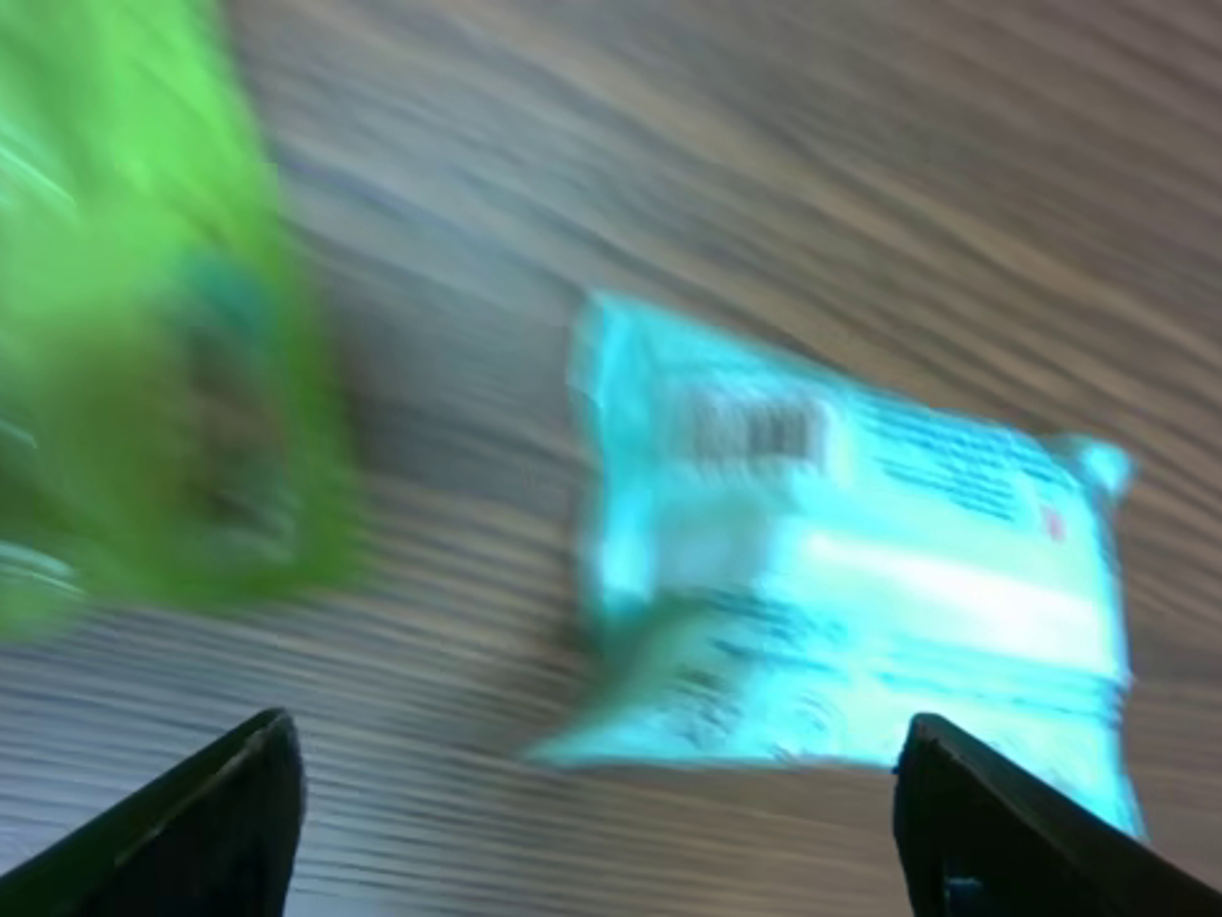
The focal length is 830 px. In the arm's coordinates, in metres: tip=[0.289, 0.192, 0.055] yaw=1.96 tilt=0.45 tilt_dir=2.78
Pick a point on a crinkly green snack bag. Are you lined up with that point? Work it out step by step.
Crinkly green snack bag: pixel (849, 576)
Where the gripper would land: (488, 601)
Offset right in the image ≈ 0.059 m
Offset up in the image ≈ 0.008 m
Image right, in the arm's axes = (cos(yaw), sin(yaw)) = (cos(1.96), sin(1.96)) = (-0.379, 0.925)
Image up, in the arm's axes = (-sin(yaw), cos(yaw)) = (-0.925, -0.379)
Move = offset right × image right + offset up × image up = 0.059 × (-0.379, 0.925) + 0.008 × (-0.925, -0.379) = (-0.030, 0.052) m
Target = tip + move = (0.289, 0.192) + (-0.030, 0.052) = (0.259, 0.244) m
Distance to move = √((-0.030)² + 0.052²) = 0.060 m
Lined up (within 0.02 m)? 0.060 ≥ 0.02, so no
